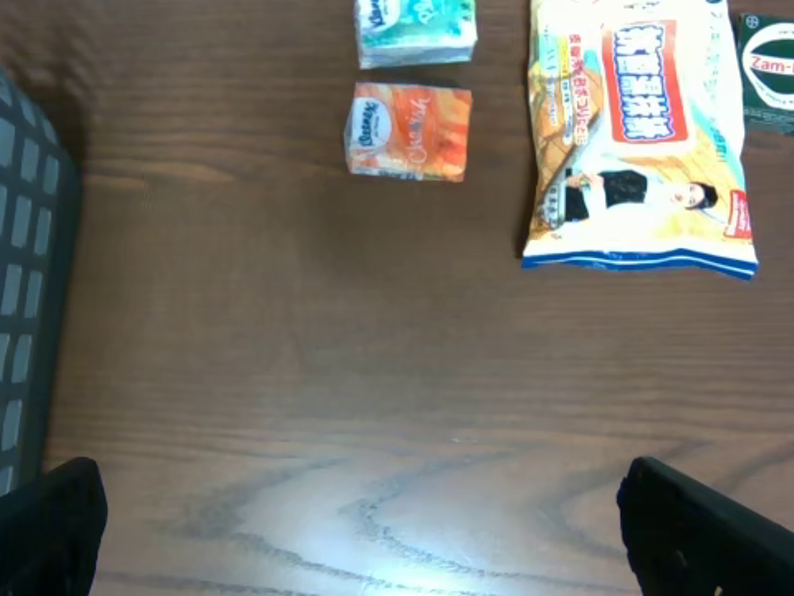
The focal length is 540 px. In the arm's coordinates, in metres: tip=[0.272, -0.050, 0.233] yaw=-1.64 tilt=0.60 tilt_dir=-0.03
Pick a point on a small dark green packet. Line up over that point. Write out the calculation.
Small dark green packet: at (788, 48)
Going straight down, the gripper lands at: (365, 408)
Offset right in the picture ≈ 0.255 m
Offset up in the picture ≈ 0.218 m
Picture right, in the arm's axes = (cos(yaw), sin(yaw)) = (cos(-1.64), sin(-1.64)) = (-0.069, -0.998)
Picture up, in the arm's axes = (-sin(yaw), cos(yaw)) = (0.998, -0.069)
Move = offset right × picture right + offset up × picture up = 0.255 × (-0.069, -0.998) + 0.218 × (0.998, -0.069) = (0.200, -0.270) m
Target = tip + move = (0.272, -0.050) + (0.200, -0.270) = (0.472, -0.320) m
Distance to move = √(0.200² + (-0.270)²) = 0.336 m
Already lined up (within 0.02 m)? 0.336 ≥ 0.02, so no
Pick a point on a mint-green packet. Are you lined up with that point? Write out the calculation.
Mint-green packet: at (412, 32)
Going straight down, the gripper lands at: (365, 408)
Offset right in the picture ≈ 0.028 m
Offset up in the picture ≈ 0.229 m
Picture right, in the arm's axes = (cos(yaw), sin(yaw)) = (cos(-1.64), sin(-1.64)) = (-0.069, -0.998)
Picture up, in the arm's axes = (-sin(yaw), cos(yaw)) = (0.998, -0.069)
Move = offset right × picture right + offset up × picture up = 0.028 × (-0.069, -0.998) + 0.229 × (0.998, -0.069) = (0.227, -0.044) m
Target = tip + move = (0.272, -0.050) + (0.227, -0.044) = (0.499, -0.094) m
Distance to move = √(0.227² + (-0.044)²) = 0.231 m
Lined up (within 0.02 m)? 0.231 ≥ 0.02, so no
